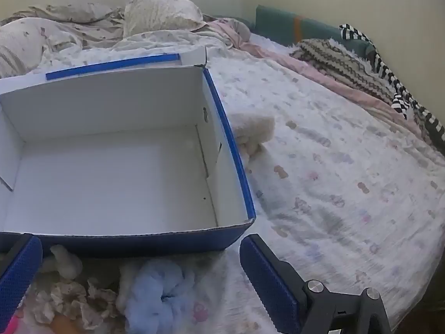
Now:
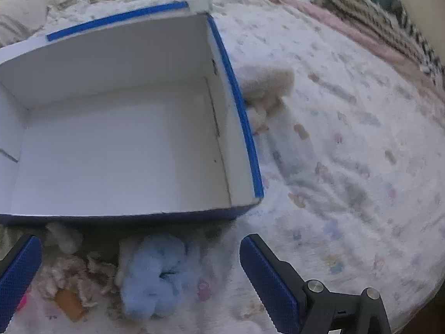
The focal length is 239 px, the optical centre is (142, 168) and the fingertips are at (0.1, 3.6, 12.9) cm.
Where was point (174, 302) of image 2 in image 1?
[173, 323]
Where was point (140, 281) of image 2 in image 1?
[143, 302]
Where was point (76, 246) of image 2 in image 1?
[76, 272]
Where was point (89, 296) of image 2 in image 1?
[90, 320]
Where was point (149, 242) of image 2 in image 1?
[149, 266]
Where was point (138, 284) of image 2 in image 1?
[141, 304]
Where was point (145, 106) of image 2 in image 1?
[138, 148]
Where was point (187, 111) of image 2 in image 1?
[178, 153]
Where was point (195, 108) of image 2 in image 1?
[186, 151]
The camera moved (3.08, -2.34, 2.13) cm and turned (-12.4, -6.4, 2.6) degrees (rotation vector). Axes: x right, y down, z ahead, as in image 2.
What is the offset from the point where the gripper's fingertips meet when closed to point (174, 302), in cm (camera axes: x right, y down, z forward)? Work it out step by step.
In image 1: (173, 323)
Lens distortion: too large to triangulate
Depth by eye ~ 21.3 cm
Right of the camera ~ 3.2 cm
Down from the camera ~ 13.5 cm
Offset = (right, down, depth) - fingertips = (3.2, 13.5, 21.3) - (0.1, 3.6, 12.9) = (3.1, 9.9, 8.4) cm
If I closed now, would that point be between the fingertips? no
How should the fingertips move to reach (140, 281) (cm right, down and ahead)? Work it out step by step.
In image 1: (143, 302)
Lens distortion: too large to triangulate
Depth by eye ~ 19.7 cm
Right of the camera ~ -0.2 cm
Down from the camera ~ 10.1 cm
Offset = (right, down, depth) - fingertips = (-0.2, 10.1, 19.7) - (0.1, 3.6, 12.9) = (-0.3, 6.5, 6.8) cm
If I closed now, would that point be between the fingertips? no
